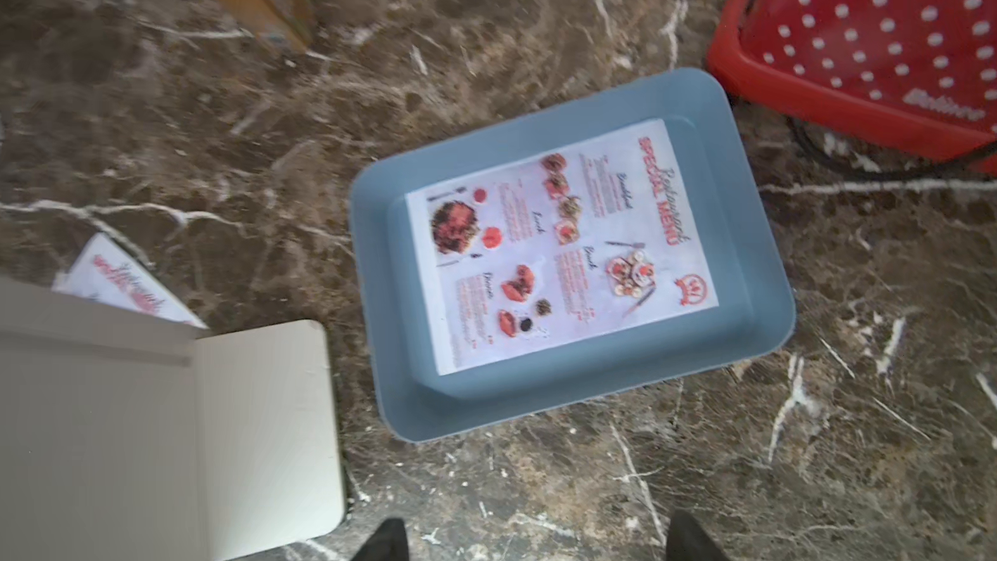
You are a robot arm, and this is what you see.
How far should you strafe to line up with the red toaster at [951, 30] in cm? A rough figure will do.
right 21 cm

Sideways, where's the whitish menu holder at [63, 433] compared to the fingertips in cm? A rough figure will do.
left 23 cm

Is the grey-blue tray at [390, 313] found on the right side of the jaws from the camera's view? Return a boolean.
false

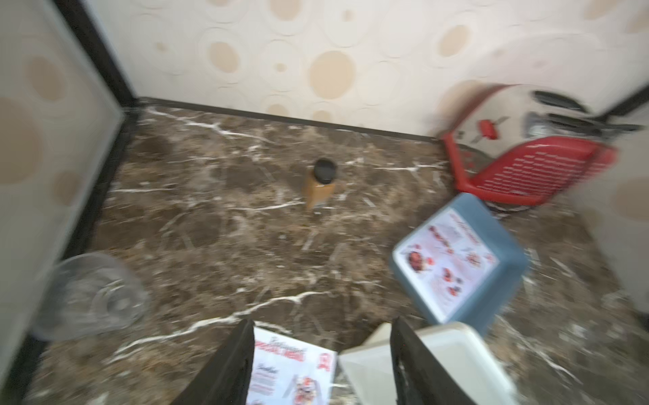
How far should you strafe to line up with the loose menu at [291, 368] in cm? A rough figure will do.
left 4 cm

